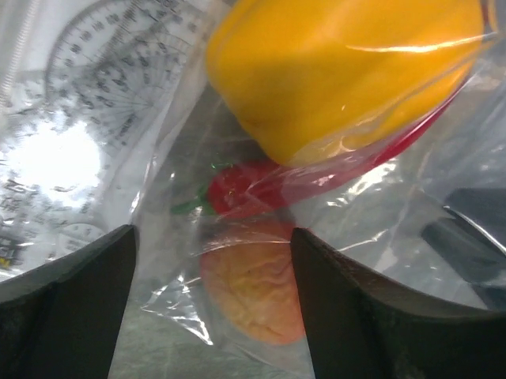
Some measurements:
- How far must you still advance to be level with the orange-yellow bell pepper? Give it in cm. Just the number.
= 1.2
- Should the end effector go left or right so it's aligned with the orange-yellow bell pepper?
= right
